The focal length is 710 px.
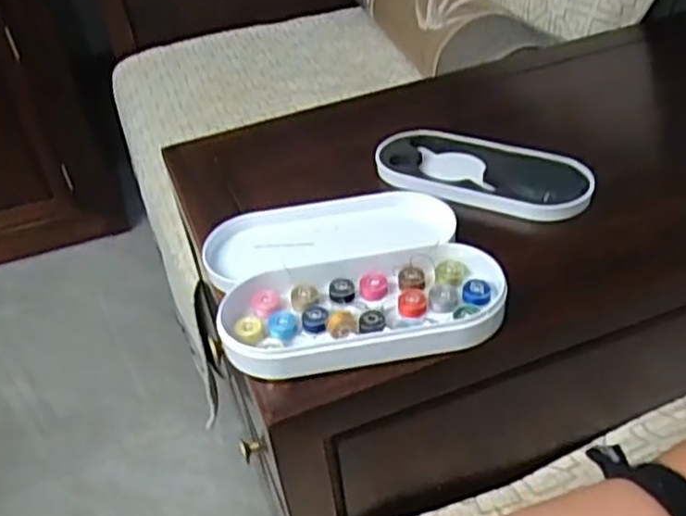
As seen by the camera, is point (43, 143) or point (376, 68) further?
point (43, 143)

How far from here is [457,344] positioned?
0.457 metres

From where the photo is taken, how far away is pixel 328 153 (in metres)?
0.666

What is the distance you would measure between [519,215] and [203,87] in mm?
715

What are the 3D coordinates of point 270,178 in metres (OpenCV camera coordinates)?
(-0.066, -0.073, 0.653)

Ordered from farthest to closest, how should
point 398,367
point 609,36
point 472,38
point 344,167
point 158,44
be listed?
point 158,44, point 472,38, point 609,36, point 344,167, point 398,367

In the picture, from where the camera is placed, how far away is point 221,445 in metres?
1.107

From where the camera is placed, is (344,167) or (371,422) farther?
(344,167)

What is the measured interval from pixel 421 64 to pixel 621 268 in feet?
2.012

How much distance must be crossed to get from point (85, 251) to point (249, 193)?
100.1 cm

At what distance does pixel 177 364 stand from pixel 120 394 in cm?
10.6

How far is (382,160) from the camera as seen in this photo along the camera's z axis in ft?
2.020

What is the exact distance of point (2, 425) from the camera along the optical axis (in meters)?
1.128

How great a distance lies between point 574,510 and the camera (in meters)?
0.301

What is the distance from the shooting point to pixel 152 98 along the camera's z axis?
3.709 ft

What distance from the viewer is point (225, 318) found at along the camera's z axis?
18.67 inches

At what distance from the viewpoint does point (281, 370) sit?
0.451 m

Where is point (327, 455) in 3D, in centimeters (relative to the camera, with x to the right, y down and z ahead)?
(-1.0, 13.1, 46.9)

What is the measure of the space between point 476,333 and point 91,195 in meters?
1.206

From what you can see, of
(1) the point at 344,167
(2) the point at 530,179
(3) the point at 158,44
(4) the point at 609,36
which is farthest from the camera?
(3) the point at 158,44

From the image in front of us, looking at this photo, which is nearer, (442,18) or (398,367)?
(398,367)

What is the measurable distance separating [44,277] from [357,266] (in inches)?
46.54

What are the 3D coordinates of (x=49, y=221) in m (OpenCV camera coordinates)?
(-0.607, -0.074, 1.478)
